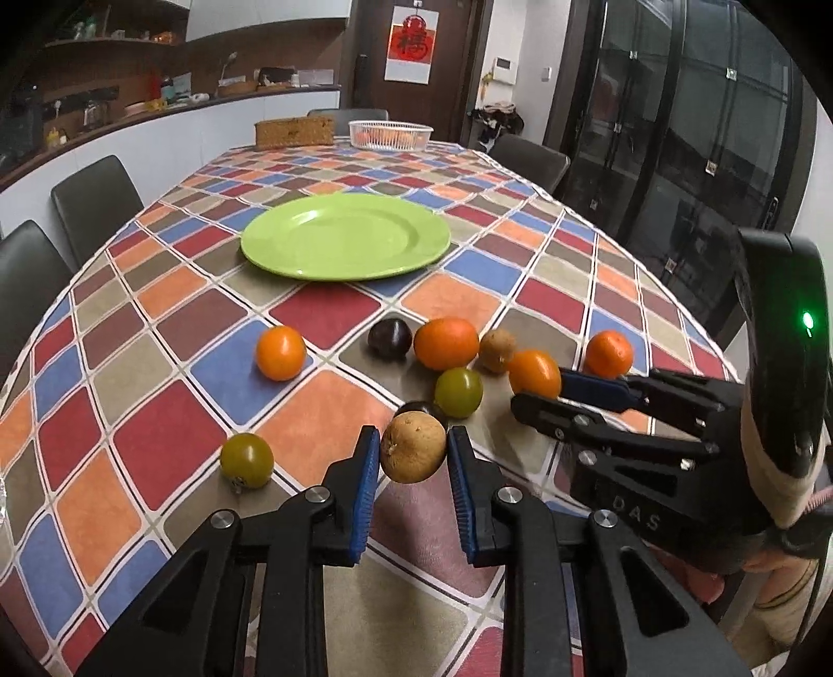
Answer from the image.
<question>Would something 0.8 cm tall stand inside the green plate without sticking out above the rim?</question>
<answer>Yep.</answer>
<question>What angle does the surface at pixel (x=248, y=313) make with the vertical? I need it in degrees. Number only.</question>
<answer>90</answer>
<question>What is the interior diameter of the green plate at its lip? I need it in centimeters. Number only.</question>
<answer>19.3</answer>
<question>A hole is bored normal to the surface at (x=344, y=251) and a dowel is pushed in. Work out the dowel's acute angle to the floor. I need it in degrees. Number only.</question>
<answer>89</answer>
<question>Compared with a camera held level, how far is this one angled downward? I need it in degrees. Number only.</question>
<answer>42</answer>
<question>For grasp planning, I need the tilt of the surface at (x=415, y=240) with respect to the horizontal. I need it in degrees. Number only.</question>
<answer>23</answer>
